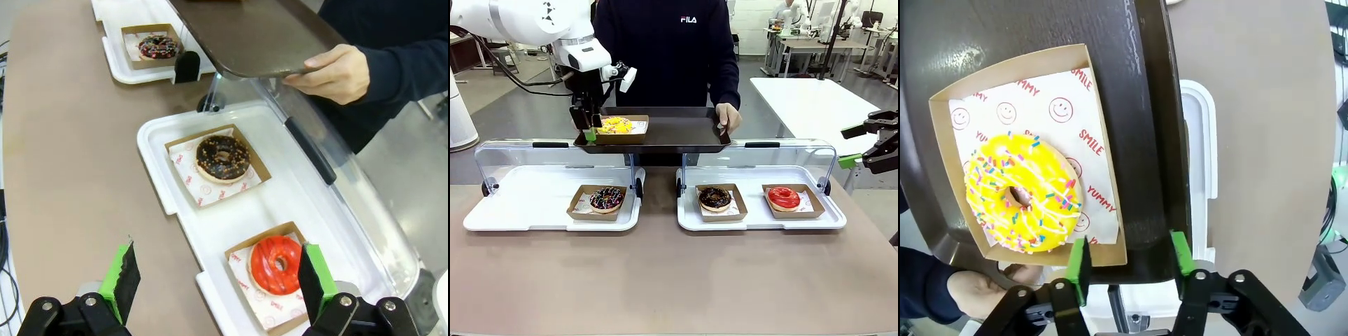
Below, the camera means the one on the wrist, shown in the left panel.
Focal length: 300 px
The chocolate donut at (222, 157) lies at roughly 20.0 inches from the camera.
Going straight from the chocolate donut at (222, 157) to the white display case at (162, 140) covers 4.3 inches.
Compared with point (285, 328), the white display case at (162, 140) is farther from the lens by 5.0 inches.
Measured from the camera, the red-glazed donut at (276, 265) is 16.5 inches away.
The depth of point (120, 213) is 17.4 inches.
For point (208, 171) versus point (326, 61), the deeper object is point (208, 171).
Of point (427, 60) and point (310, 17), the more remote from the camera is point (310, 17).
